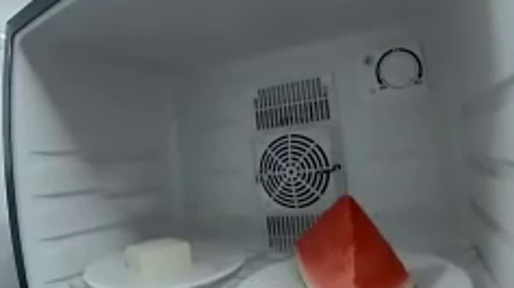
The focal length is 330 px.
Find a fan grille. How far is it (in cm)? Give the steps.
Location: (296, 169)
Opposite edges: (269, 197), (320, 147)
Apparent span = √((320 − 269)² + (197 − 147)²) = 71 px
Physical span ≈ 8.4 cm
Distance = focal length × physical span / apparent span = 330 × 8.4 / 71 = 39.0 cm
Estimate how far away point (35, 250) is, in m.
0.253
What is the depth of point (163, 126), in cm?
42.3
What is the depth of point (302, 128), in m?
0.366
